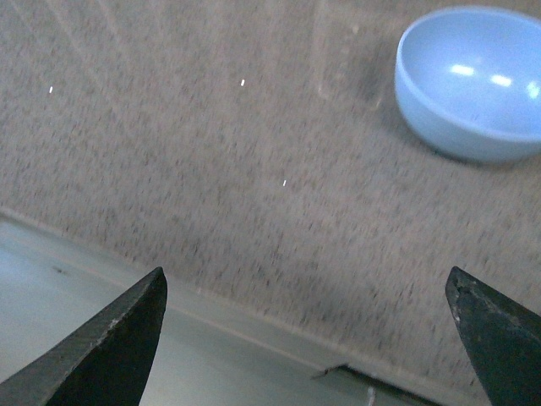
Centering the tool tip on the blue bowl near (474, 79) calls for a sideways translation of 7 inches to the right.
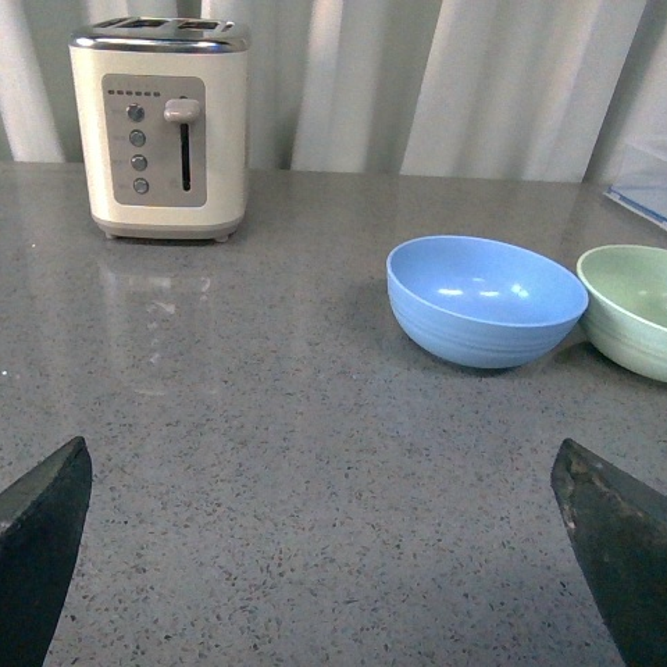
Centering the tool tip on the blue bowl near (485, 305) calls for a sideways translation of 6 inches to the right.
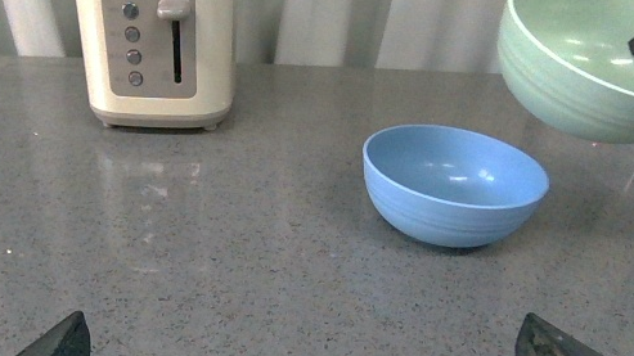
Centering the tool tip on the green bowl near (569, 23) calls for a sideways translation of 9 inches to the right.
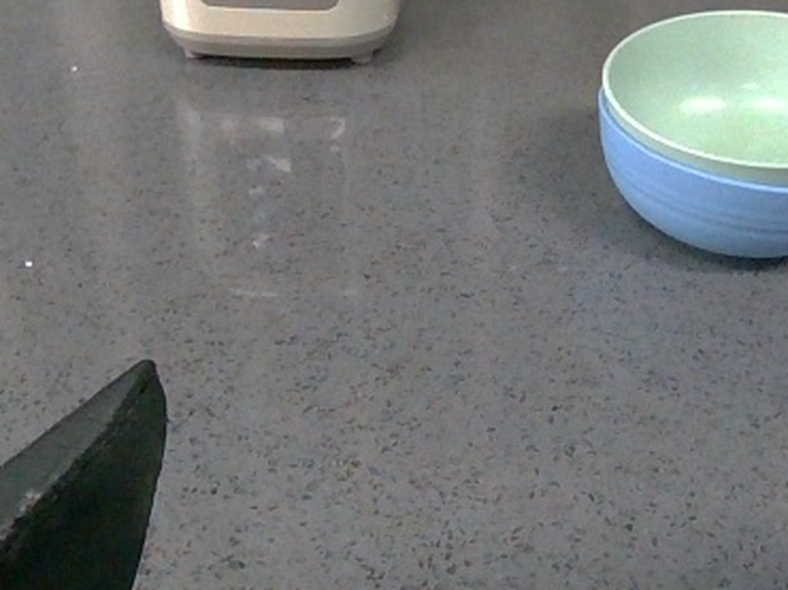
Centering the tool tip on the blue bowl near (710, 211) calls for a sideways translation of 4 inches to the right.
